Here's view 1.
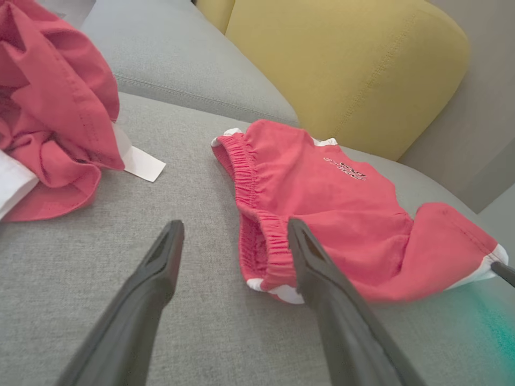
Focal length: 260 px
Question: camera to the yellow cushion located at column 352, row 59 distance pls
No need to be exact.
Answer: 652 mm

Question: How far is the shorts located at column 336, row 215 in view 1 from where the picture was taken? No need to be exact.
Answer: 233 mm

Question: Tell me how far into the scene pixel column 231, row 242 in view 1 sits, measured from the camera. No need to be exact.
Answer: 200 mm

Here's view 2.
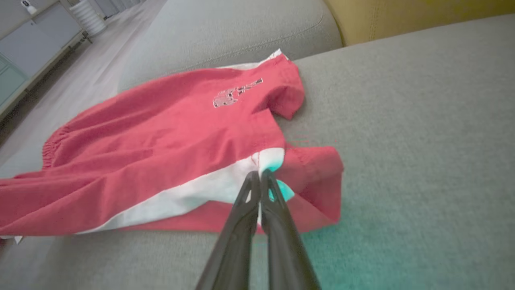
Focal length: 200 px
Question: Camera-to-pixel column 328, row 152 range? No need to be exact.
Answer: 114 mm

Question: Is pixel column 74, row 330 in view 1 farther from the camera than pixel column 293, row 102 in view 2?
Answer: no

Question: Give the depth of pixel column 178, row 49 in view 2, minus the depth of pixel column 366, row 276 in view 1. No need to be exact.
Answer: 246 mm

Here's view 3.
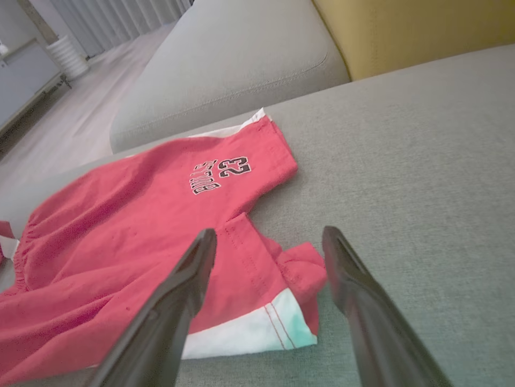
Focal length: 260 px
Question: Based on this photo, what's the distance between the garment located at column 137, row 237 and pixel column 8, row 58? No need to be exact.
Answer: 2990 mm

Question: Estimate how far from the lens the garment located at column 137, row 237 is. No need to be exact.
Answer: 234 mm

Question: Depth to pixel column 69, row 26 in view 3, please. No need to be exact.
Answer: 3386 mm

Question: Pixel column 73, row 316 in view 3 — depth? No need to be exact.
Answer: 183 mm

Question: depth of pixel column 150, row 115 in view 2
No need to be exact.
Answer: 233 mm

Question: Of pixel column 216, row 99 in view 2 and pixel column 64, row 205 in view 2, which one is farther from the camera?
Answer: pixel column 216, row 99 in view 2

